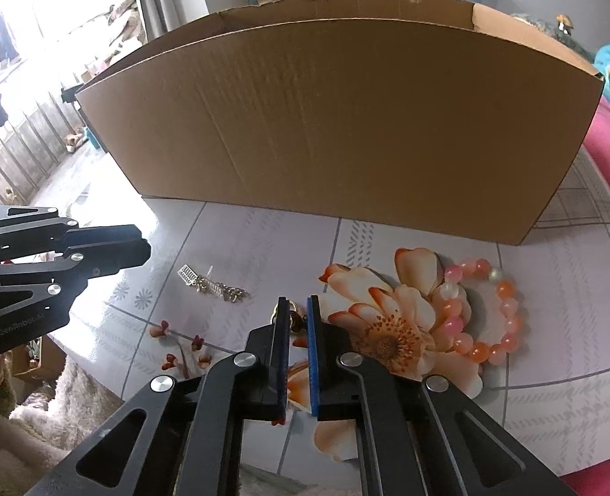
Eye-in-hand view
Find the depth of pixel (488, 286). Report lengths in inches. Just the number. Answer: 4.7
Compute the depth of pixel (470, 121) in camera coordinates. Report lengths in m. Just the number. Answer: 0.080
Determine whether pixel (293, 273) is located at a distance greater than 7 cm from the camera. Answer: Yes
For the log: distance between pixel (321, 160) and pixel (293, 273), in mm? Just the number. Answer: 62
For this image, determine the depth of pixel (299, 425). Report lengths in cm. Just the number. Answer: 10.3
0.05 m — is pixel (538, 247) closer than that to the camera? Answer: No
